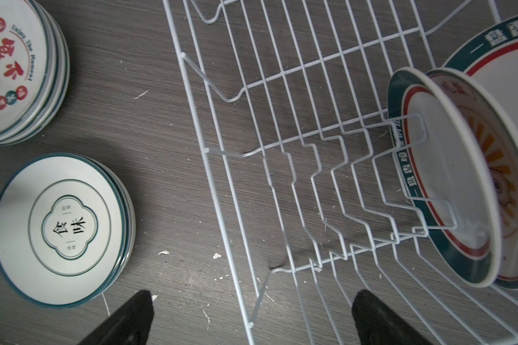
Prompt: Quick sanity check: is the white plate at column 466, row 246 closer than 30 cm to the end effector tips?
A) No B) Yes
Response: B

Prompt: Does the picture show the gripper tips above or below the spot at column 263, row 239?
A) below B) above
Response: A

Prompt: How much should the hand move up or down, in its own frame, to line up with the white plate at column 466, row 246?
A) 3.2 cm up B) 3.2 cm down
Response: B

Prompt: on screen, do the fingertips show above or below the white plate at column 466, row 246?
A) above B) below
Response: B

